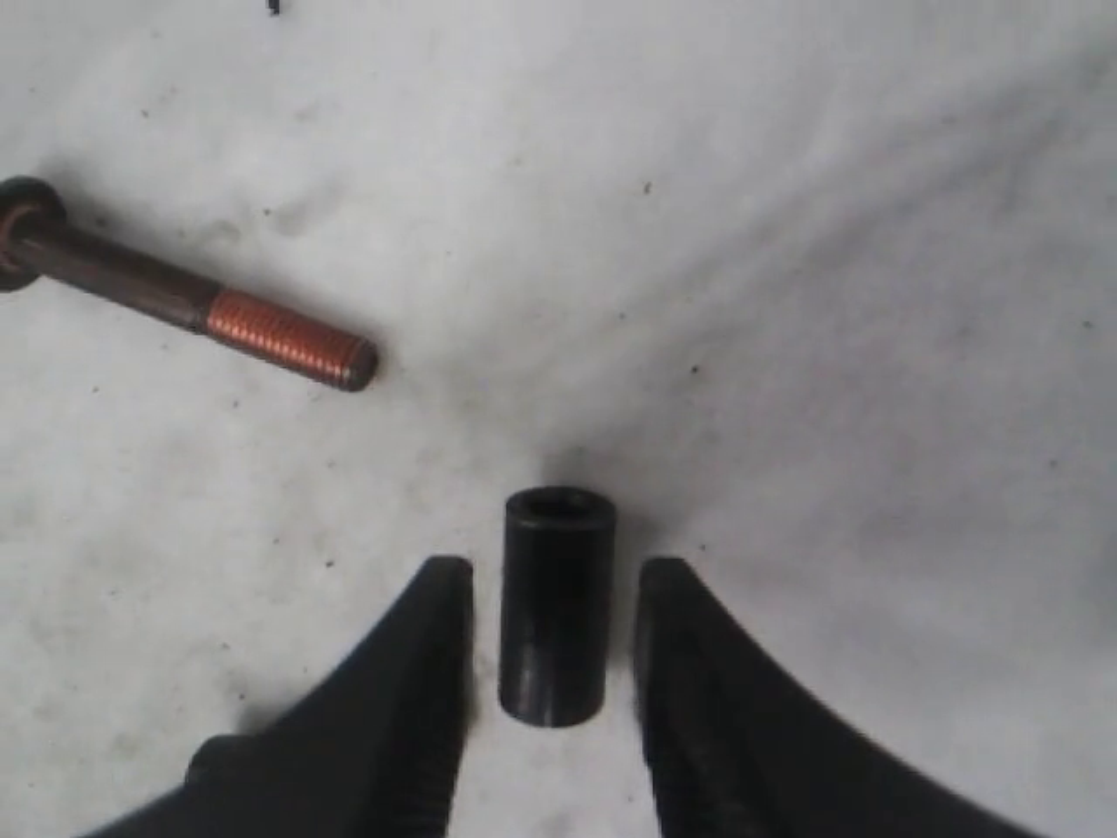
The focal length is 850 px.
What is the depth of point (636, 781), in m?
0.15
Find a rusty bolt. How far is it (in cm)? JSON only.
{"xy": [194, 315], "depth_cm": 14.5}
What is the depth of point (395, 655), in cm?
8.8
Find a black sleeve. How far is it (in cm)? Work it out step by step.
Position in the image: (555, 603)
Endpoints: (551, 727), (562, 487)
Size in the image = √((562 - 551)² + (727 - 487)²) = 240 px
True size ≈ 3.8 cm
Distance from the camera = focal length × true size / size in the image = 850 × 3.8 / 240 = 13.5 cm
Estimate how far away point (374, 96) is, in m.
0.14
